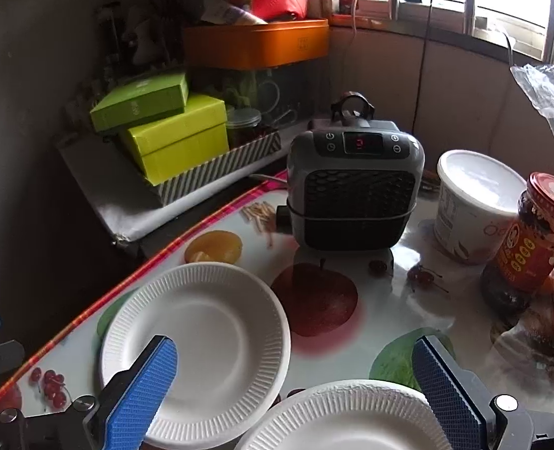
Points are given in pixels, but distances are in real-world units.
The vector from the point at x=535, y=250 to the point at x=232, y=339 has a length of 27.4 cm.
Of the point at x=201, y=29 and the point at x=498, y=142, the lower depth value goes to the point at x=498, y=142.
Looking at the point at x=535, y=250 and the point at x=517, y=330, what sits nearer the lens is the point at x=535, y=250.
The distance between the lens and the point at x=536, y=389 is 17.0 cm.
